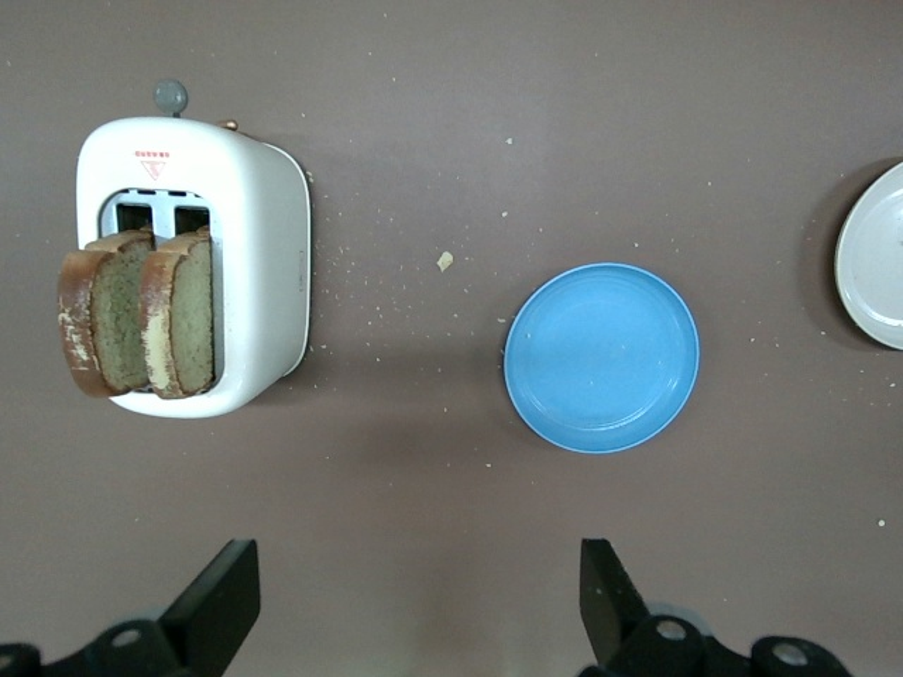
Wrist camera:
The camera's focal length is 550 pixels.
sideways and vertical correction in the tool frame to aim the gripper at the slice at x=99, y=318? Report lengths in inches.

The in-plane displacement from the gripper axis to the slice at x=99, y=318 amounts to 8.3 inches to the left and 2.5 inches up.

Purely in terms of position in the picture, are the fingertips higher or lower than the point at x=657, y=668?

In the picture, the fingertips appear higher than the point at x=657, y=668.

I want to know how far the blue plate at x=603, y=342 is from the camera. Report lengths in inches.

Somewhere near 22.3 inches.

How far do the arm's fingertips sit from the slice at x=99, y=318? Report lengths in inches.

The gap is 11.2 inches.

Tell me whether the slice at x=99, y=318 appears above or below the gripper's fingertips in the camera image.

In the camera image, the slice at x=99, y=318 is above the gripper's fingertips.

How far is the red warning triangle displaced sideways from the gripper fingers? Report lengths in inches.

7.8 inches to the left to line up with the red warning triangle.

